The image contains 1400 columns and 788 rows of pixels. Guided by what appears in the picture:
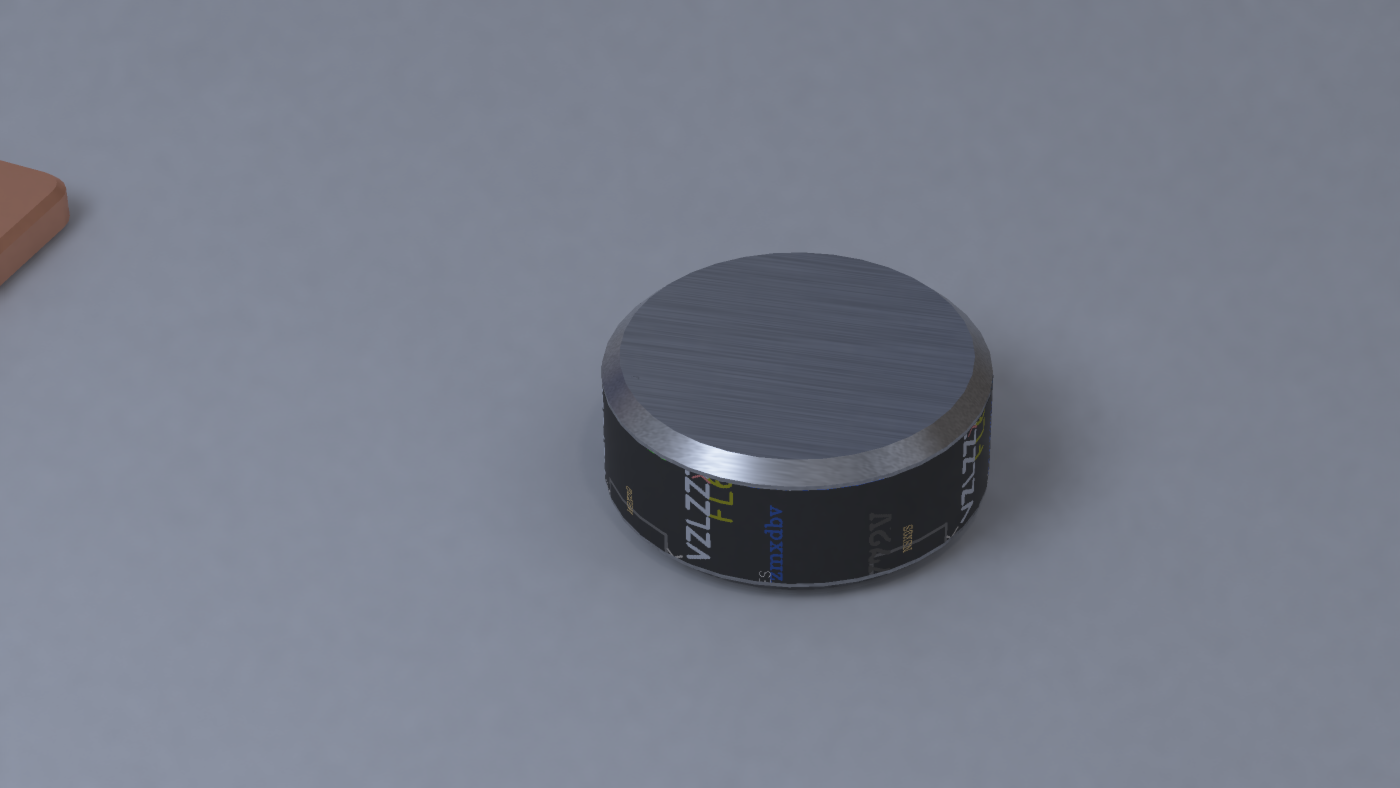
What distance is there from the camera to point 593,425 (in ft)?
2.813

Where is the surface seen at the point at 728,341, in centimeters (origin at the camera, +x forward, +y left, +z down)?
(82.3, -0.6, -1.1)

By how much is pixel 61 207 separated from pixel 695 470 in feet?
0.682

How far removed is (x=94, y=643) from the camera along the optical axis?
798 mm

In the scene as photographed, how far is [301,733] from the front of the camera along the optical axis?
2.539 feet

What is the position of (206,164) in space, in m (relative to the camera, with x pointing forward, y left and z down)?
(0.947, 0.124, -0.057)

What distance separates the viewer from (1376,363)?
0.873 m

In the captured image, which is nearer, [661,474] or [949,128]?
[661,474]

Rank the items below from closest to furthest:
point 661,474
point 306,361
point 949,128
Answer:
point 661,474 → point 306,361 → point 949,128

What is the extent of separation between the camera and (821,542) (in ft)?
2.613

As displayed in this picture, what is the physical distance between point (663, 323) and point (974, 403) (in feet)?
0.236

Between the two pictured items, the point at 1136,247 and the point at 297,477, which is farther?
the point at 1136,247

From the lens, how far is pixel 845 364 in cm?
81.6

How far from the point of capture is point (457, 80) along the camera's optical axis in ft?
3.210

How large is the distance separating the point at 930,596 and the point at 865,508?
0.027 meters

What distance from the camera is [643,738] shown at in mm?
771

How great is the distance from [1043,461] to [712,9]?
0.212 meters

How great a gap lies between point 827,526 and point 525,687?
2.83 inches

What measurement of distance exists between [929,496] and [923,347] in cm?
3.7

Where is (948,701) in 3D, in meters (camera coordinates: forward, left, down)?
(0.779, -0.051, 0.063)

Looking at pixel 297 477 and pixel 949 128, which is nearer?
pixel 297 477

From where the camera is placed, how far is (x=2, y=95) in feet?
3.199

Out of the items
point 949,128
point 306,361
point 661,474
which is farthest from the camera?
point 949,128
